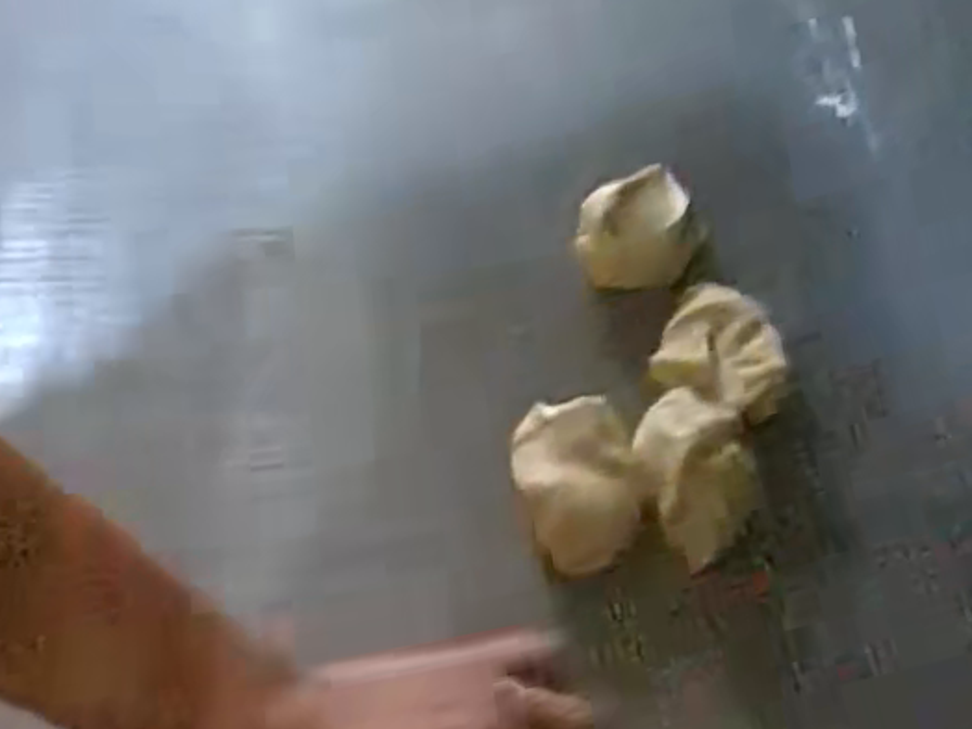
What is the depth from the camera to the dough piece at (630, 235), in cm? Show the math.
Opposite edges: (574, 231), (703, 232)
Real size across the line of sight ≈ 6.3 cm
Size in the image = √((703 − 574)² + (232 − 231)²) = 129 px
Focal length ≈ 1090 px
Depth = focal length × real size ÷ size in the image = 1090 × 6.3 ÷ 129 = 53.2 cm
